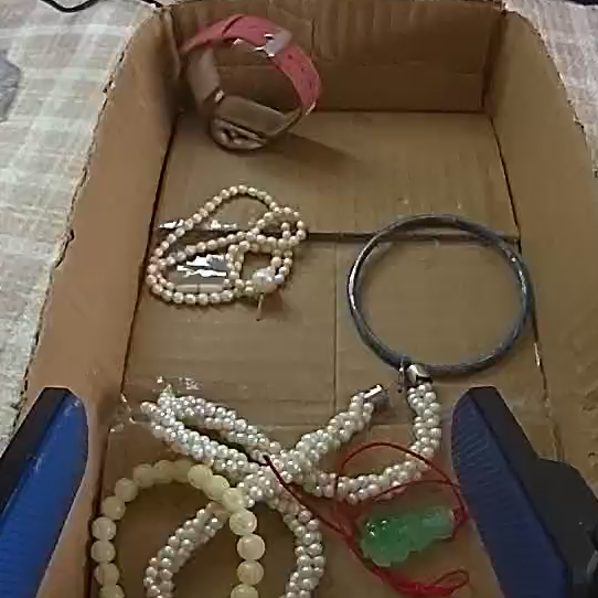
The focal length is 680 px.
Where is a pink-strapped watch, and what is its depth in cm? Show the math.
Position in the image: (243, 108)
Edge pixels: (222, 19), (279, 134)
Span in pixels = √((279 - 222)² + (134 - 19)²) = 128 px
Physical span ≈ 5.9 cm
Distance = focal length · physical span / span in pixels = 680 · 5.9 / 128 = 31.3 cm
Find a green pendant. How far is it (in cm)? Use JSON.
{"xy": [391, 532], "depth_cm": 19.1}
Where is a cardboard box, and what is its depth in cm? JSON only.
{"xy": [446, 108], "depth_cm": 31.8}
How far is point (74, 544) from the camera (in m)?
0.18
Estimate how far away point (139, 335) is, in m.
0.25
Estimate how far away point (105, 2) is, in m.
0.41
